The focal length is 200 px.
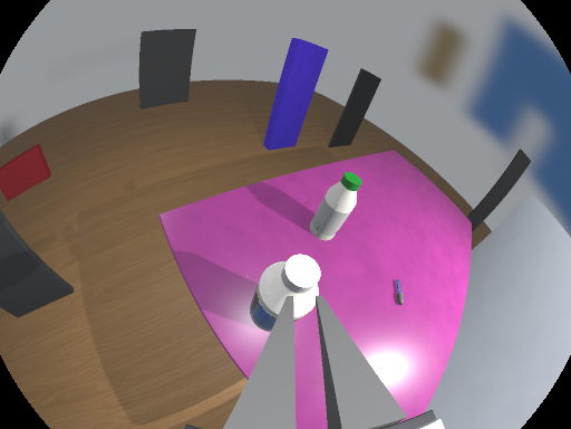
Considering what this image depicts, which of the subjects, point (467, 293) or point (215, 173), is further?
point (215, 173)

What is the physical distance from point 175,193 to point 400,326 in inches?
53.80

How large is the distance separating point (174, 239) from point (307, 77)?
68.13 inches

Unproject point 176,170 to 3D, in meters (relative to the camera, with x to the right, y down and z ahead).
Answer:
(-0.841, -0.341, 1.347)

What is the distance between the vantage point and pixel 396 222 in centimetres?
45.1

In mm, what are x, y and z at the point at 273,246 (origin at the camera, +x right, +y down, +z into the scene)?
(-19, 51, 315)

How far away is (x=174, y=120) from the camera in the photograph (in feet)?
6.229

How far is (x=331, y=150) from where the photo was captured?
7.395 ft

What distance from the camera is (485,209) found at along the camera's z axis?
3.981 ft

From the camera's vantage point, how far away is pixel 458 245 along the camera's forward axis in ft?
1.588

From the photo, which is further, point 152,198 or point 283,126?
point 283,126

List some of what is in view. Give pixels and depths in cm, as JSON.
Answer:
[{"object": "bottle", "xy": [279, 287], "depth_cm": 15.8}, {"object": "plug", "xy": [399, 295], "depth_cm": 29.4}]

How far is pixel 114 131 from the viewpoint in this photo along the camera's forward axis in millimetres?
1513

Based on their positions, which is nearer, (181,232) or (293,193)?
(181,232)

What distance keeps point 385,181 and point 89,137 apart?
2.779m

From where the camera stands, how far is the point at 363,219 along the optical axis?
42.1 centimetres

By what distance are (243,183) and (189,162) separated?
514 millimetres

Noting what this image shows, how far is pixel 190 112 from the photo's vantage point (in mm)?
2120
